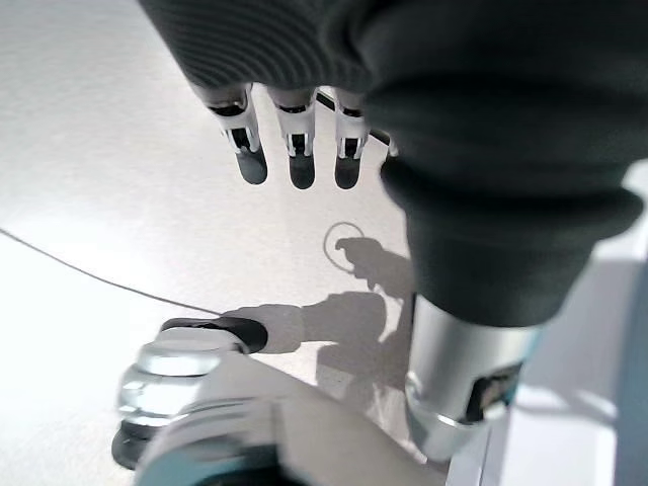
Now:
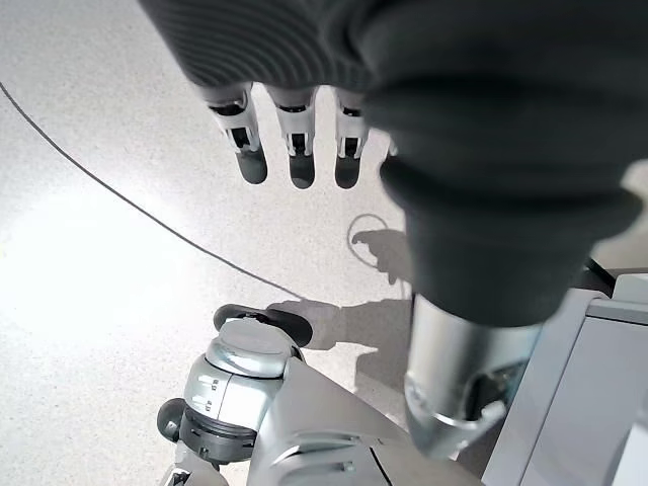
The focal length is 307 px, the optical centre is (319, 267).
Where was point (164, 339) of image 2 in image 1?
[106, 366]
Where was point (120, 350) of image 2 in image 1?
[58, 387]
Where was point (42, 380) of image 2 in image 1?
out of view
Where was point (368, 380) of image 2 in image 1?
[331, 369]
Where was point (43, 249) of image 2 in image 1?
out of view
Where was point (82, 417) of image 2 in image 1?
[25, 466]
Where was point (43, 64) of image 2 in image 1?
out of view
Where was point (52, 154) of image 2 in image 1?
out of view
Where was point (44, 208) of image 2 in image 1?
out of view
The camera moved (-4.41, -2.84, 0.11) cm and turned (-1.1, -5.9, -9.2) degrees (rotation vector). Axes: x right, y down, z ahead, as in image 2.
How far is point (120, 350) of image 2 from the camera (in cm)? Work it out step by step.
In image 1: (58, 387)
Lens distortion: small
Corrected for the turn = (58, 387) rotated by (1.1, 5.9, 9.2) degrees = (96, 334)
Parallax in x = 96 − 120 = -24 px
Pixels from centre = 96 − 319 = -223 px
Depth = (focal length × move right − pixels from centre × move ahead) ÷ parallax = (307 × (-4.41) − (-223) × 0.11) ÷ (-24) = (-1353.87 − (-24.53)) ÷ (-24) = -1329.34 ÷ (-24) = 55.4 cm
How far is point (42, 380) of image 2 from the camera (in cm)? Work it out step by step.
In image 1: out of view, so can't triangulate
Depth by eye ≈ 52.1 cm
